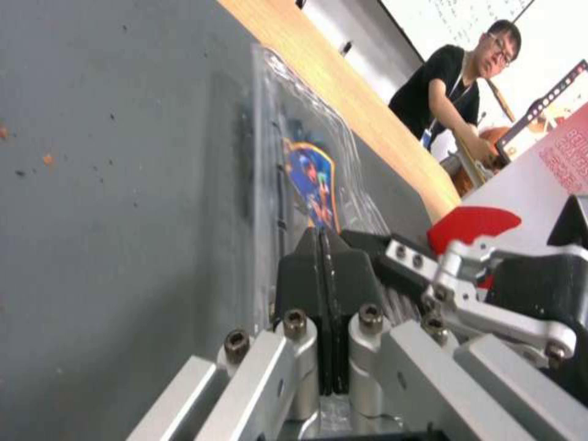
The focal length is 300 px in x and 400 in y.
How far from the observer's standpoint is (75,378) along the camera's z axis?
0.306 feet

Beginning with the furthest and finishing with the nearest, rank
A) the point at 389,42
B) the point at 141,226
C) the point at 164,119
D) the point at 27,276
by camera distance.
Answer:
the point at 389,42
the point at 164,119
the point at 141,226
the point at 27,276

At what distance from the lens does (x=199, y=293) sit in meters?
0.136

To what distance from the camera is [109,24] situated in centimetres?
18.2

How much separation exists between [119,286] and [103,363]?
23mm

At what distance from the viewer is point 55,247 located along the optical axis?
0.106 metres

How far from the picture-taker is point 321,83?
417mm

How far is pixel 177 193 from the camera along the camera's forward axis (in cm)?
15.5

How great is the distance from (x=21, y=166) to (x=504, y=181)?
412mm

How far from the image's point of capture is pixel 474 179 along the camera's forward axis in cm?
140.6

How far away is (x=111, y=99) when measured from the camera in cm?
15.4

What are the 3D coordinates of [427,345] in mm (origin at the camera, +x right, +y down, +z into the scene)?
(36, 24, 80)

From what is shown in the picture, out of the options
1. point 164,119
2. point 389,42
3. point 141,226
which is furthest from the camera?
point 389,42

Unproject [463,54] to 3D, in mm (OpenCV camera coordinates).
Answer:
(1009, -757, 1749)

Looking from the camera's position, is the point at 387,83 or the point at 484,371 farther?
the point at 387,83

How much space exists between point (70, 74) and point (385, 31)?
120.25 inches

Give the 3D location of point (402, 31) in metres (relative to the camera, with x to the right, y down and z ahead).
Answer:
(0.932, -1.243, 2.542)

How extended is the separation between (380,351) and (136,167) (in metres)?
0.127

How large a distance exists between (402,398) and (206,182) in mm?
133

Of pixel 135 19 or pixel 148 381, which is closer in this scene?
pixel 148 381

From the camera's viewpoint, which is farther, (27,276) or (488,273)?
(488,273)

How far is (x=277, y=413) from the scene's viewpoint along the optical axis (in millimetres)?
84

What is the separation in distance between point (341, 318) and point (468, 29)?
3.079 meters
